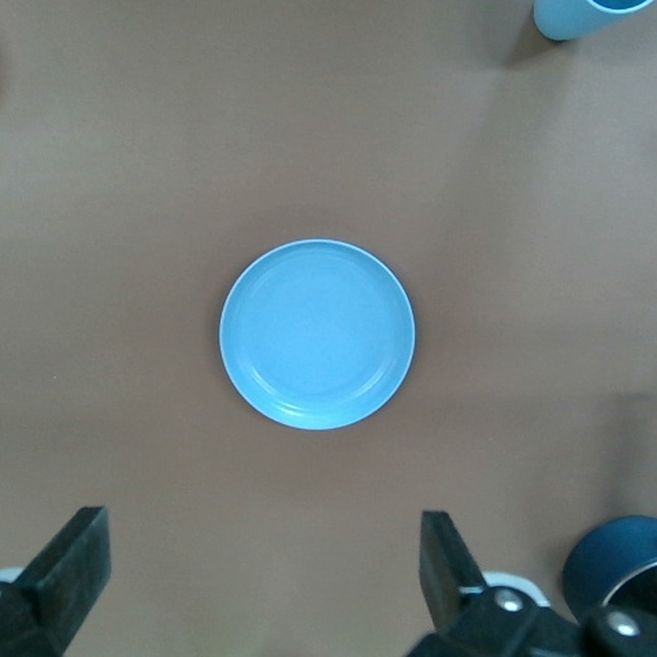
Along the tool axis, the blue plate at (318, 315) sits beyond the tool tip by 39.2 cm.
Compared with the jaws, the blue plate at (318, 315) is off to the right.
